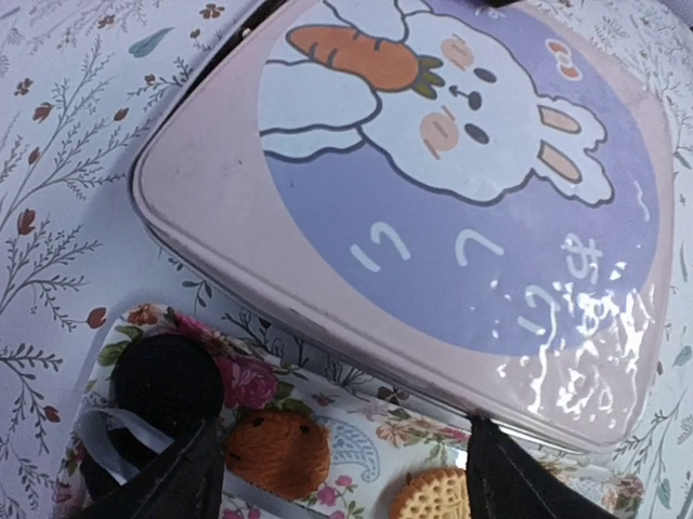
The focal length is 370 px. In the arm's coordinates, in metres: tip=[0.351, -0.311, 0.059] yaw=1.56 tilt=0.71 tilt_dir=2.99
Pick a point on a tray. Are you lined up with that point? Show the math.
Tray: at (383, 442)
Going straight down, the gripper lands at: (329, 410)
Offset right in the picture ≈ 0.023 m
Offset up in the picture ≈ -0.016 m
Picture right, in the arm's axes = (cos(yaw), sin(yaw)) = (cos(1.56), sin(1.56)) = (0.011, 1.000)
Picture up, in the arm's axes = (-sin(yaw), cos(yaw)) = (-1.000, 0.011)
Move = offset right · picture right + offset up · picture up = 0.023 · (0.011, 1.000) + (-0.016) · (-1.000, 0.011) = (0.016, 0.023) m
New position = tip + move = (0.351, -0.311) + (0.016, 0.023) = (0.367, -0.288) m
Length of the move = √(0.016² + 0.023²) = 0.028 m
Lined up (within 0.02 m)? 0.028 ≥ 0.02, so no
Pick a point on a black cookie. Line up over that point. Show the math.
Black cookie: at (167, 381)
Going straight down, the gripper lands at: (329, 410)
Offset right in the picture ≈ -0.065 m
Offset up in the picture ≈ 0.010 m
Picture right, in the arm's axes = (cos(yaw), sin(yaw)) = (cos(1.56), sin(1.56)) = (0.011, 1.000)
Picture up, in the arm's axes = (-sin(yaw), cos(yaw)) = (-1.000, 0.011)
Move = offset right · picture right + offset up · picture up = -0.065 · (0.011, 1.000) + 0.010 · (-1.000, 0.011) = (-0.011, -0.065) m
New position = tip + move = (0.351, -0.311) + (-0.011, -0.065) = (0.340, -0.376) m
Length of the move = √((-0.011)² + (-0.065)²) = 0.066 m
Lined up already (within 0.02 m)? 0.066 ≥ 0.02, so no
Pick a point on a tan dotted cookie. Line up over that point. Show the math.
Tan dotted cookie: at (436, 494)
Going straight down, the gripper lands at: (329, 410)
Offset right in the picture ≈ 0.043 m
Offset up in the picture ≈ -0.039 m
Picture right, in the arm's axes = (cos(yaw), sin(yaw)) = (cos(1.56), sin(1.56)) = (0.011, 1.000)
Picture up, in the arm's axes = (-sin(yaw), cos(yaw)) = (-1.000, 0.011)
Move = offset right · picture right + offset up · picture up = 0.043 · (0.011, 1.000) + (-0.039) · (-1.000, 0.011) = (0.039, 0.043) m
New position = tip + move = (0.351, -0.311) + (0.039, 0.043) = (0.390, -0.268) m
Length of the move = √(0.039² + 0.043²) = 0.058 m
Lined up already (within 0.02 m)? 0.058 ≥ 0.02, so no
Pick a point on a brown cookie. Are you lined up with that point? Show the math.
Brown cookie: at (277, 449)
Going straight down, the gripper lands at: (329, 410)
Offset right in the picture ≈ -0.022 m
Offset up in the picture ≈ -0.015 m
Picture right, in the arm's axes = (cos(yaw), sin(yaw)) = (cos(1.56), sin(1.56)) = (0.011, 1.000)
Picture up, in the arm's axes = (-sin(yaw), cos(yaw)) = (-1.000, 0.011)
Move = offset right · picture right + offset up · picture up = -0.022 · (0.011, 1.000) + (-0.015) · (-1.000, 0.011) = (0.015, -0.022) m
New position = tip + move = (0.351, -0.311) + (0.015, -0.022) = (0.366, -0.333) m
Length of the move = √(0.015² + (-0.022)²) = 0.027 m
Lined up (within 0.02 m)? 0.027 ≥ 0.02, so no
